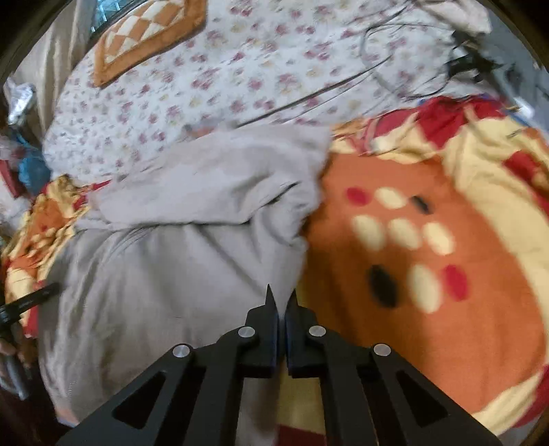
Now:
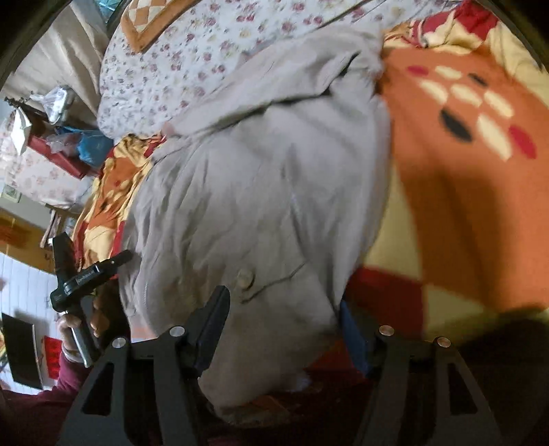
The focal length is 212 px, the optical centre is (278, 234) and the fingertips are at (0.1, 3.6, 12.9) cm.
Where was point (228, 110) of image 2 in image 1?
[150, 215]
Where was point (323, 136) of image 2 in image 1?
[234, 278]
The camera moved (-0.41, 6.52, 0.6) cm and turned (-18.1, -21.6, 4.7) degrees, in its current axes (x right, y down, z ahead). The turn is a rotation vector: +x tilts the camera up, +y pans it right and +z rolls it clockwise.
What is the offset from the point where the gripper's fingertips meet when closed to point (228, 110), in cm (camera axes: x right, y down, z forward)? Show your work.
Same point in image 1: (150, 215)
Lens distortion: too large to triangulate
Estimated depth ≈ 21.5 cm
Right of the camera ≈ -5.9 cm
Down from the camera ≈ -14.8 cm
Offset = (right, down, depth) − fingertips = (-5.9, -14.8, 21.5) − (0.1, 3.6, 12.9) = (-6.0, -18.4, 8.6) cm
Would the fingertips close on that exact spot? no
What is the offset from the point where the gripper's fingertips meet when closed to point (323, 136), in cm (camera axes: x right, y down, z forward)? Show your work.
Same point in image 1: (234, 278)
Lens distortion: too large to triangulate
Estimated depth ≈ 14.8 cm
Right of the camera ≈ 3.5 cm
Down from the camera ≈ -7.6 cm
Offset = (right, down, depth) − fingertips = (3.5, -7.6, 14.8) − (0.1, 3.6, 12.9) = (3.4, -11.2, 1.9) cm
Would the fingertips close on that exact spot? no
